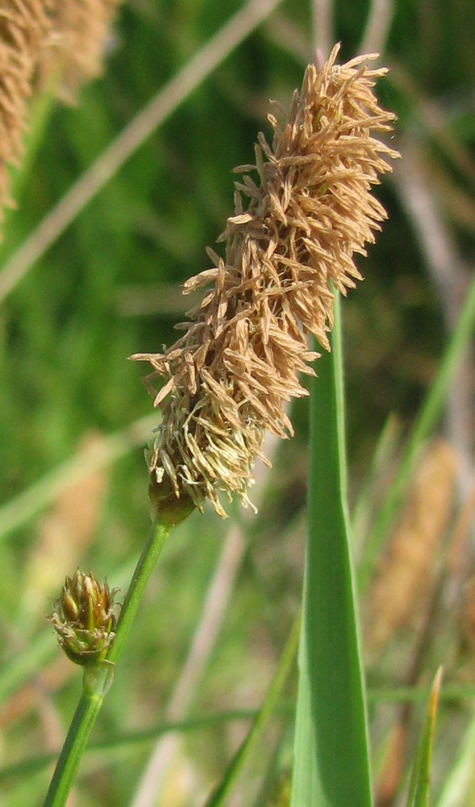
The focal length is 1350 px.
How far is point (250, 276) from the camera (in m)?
0.087
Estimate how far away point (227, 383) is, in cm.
8.8
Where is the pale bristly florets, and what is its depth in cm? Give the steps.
Location: (271, 285)
Endpoints: (184, 495), (368, 56)
Span in the image = sqrt((368 - 184)^2 + (495 - 56)^2) = 476 px
True span ≈ 3.1 cm
Depth = focal length * true span / span in the image = 1350 * 3.1 / 476 = 8.8 cm
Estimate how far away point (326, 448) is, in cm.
9.0
